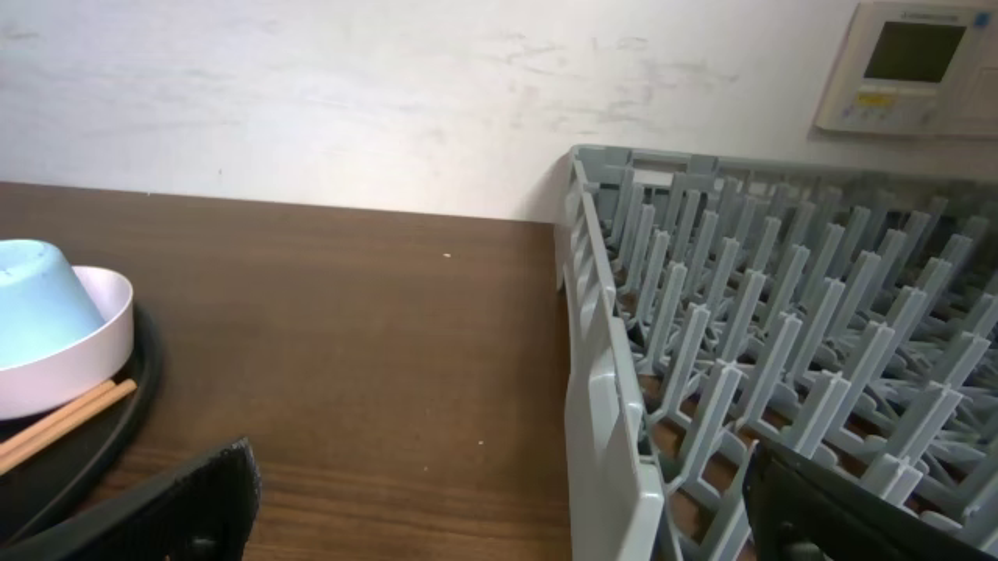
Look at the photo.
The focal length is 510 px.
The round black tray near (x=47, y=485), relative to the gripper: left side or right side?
left
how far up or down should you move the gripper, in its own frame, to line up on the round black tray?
144 mm down
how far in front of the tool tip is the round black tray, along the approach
127 mm
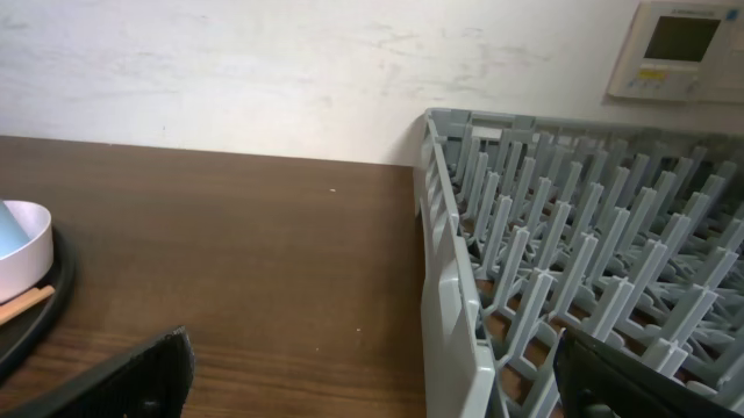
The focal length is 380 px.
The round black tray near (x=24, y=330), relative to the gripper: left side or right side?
left
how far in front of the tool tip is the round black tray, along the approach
152 mm
